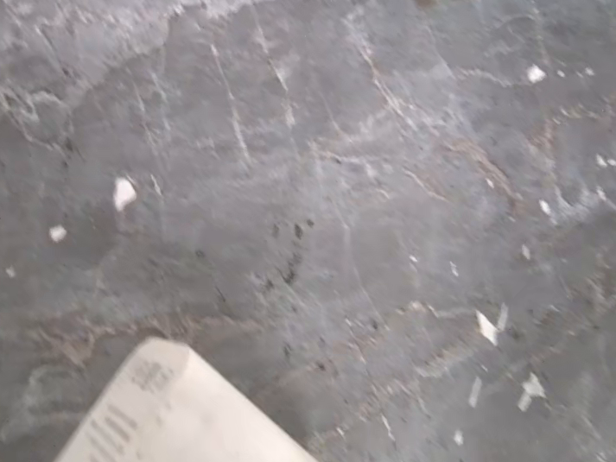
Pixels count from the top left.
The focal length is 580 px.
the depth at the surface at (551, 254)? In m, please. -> 0.196m or so.
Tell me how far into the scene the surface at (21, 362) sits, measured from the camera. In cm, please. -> 10.6cm from the camera.
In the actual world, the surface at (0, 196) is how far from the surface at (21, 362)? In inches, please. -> About 1.2in.
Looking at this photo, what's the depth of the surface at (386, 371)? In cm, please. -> Maybe 15.7cm.
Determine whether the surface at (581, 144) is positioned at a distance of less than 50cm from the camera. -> yes
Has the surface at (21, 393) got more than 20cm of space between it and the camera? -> no
